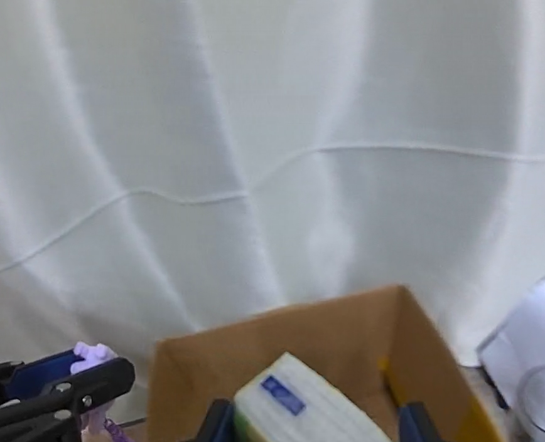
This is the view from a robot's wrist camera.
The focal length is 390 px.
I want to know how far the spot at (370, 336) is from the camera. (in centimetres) The depth is 35.4cm.
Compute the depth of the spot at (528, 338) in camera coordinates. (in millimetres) 325mm from the camera.
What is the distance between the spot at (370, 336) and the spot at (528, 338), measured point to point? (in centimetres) approx 17.5cm
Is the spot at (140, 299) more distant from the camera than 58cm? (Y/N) N
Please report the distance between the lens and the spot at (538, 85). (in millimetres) Around 238mm.
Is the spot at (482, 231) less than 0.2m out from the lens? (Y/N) N
